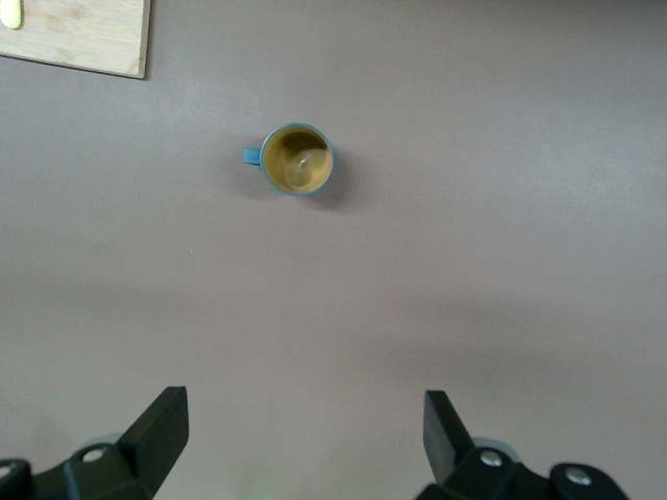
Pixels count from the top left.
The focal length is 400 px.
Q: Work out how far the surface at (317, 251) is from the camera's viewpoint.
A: The camera is 570mm from the surface at (317, 251).
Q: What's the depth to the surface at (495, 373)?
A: Roughly 600mm.
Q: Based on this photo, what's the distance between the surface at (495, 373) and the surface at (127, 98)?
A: 650mm or so.
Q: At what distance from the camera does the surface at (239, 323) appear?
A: About 589mm.
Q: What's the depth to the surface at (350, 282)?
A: Approximately 578mm.
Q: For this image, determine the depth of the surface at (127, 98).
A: Looks like 535mm.
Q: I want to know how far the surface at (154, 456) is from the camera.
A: Close to 123mm.
